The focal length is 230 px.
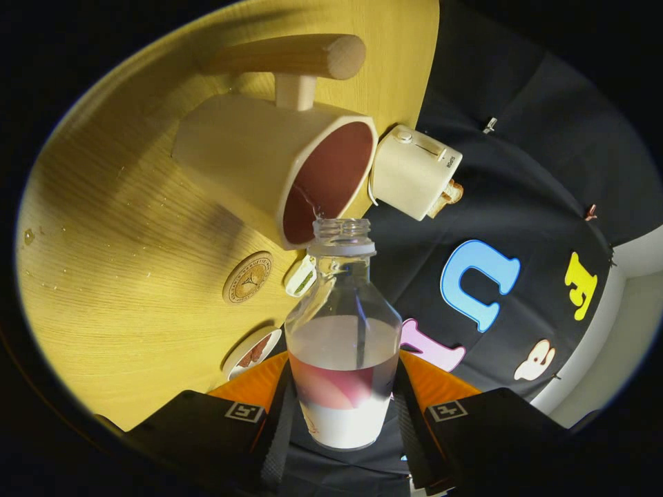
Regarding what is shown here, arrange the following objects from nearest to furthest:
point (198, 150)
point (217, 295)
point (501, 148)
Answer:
point (198, 150)
point (217, 295)
point (501, 148)

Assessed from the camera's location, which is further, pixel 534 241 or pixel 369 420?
pixel 534 241

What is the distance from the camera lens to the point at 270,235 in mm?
91

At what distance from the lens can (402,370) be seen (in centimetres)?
10.3

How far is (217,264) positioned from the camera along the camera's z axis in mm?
206

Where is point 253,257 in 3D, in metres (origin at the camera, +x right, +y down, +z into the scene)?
(-0.090, 0.012, 0.250)

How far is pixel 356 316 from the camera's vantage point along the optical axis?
0.09 meters

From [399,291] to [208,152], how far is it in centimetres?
70.4

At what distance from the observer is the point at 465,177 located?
0.76 m

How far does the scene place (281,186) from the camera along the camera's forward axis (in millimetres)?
69

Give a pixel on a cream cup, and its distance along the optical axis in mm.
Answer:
(273, 166), 69 mm

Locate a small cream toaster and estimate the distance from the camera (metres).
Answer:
[415, 172], 0.388 metres

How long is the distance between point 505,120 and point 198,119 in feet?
3.77

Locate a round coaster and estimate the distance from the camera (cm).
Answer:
(248, 277), 25.6 cm

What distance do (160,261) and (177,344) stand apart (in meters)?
0.13

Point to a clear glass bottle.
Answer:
[344, 324]

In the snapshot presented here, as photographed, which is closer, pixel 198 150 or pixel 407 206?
pixel 198 150

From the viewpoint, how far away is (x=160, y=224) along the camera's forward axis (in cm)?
12.7

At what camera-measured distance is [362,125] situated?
0.301 ft

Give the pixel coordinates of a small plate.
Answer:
(253,353)

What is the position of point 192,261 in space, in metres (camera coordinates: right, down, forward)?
(-0.123, 0.011, 0.172)

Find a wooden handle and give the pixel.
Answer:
(294, 59)

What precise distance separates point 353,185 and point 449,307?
27.82 inches
